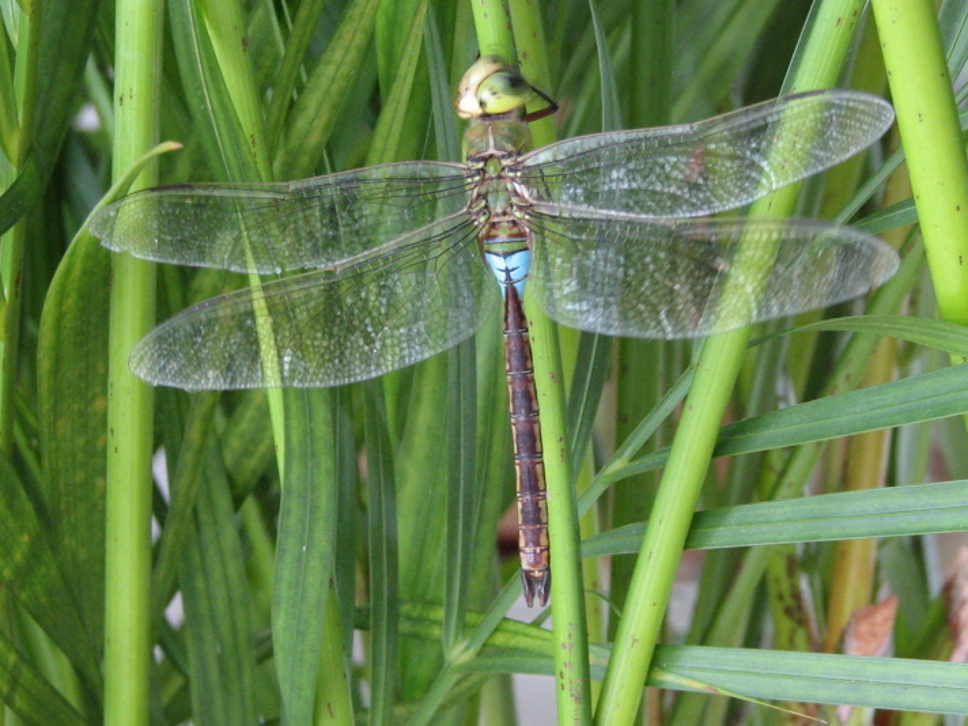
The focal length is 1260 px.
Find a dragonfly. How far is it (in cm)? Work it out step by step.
Position in the image: (503, 252)
Opposite edges: (136, 347), (881, 241)
Size in the image = √((881 − 136)² + (347 − 241)²) = 753 px
Real size ≈ 10.2 cm
Distance from the camera = focal length × real size / size in the image = 1260 × 10.2 / 753 = 17.1 cm
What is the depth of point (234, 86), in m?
0.16
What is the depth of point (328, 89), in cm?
16.4
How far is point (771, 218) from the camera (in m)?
0.15
